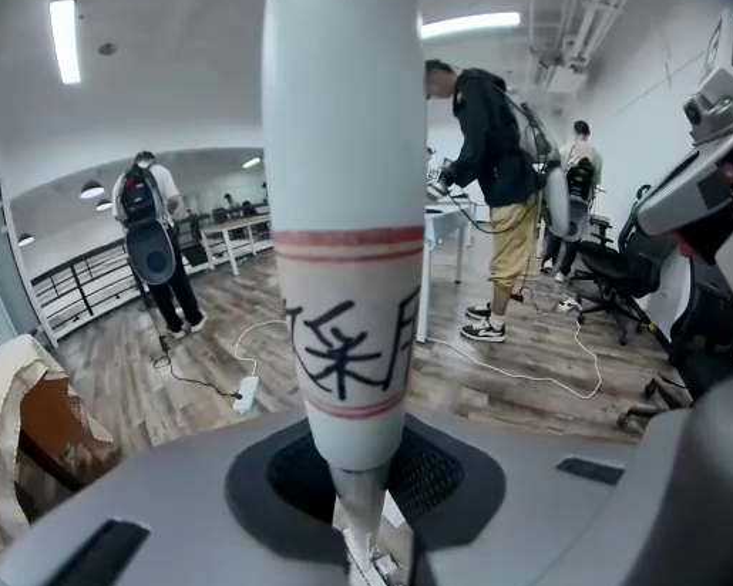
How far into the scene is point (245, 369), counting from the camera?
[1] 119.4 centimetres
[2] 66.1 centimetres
1
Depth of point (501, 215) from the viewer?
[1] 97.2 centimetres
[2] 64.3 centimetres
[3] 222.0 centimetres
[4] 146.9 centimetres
1
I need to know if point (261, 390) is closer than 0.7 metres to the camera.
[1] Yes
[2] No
2
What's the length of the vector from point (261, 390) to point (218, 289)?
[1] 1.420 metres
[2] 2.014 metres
2
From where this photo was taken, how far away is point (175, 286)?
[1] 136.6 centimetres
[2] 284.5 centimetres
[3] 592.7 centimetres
1
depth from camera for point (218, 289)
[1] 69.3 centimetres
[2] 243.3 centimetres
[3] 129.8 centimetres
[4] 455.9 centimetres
2
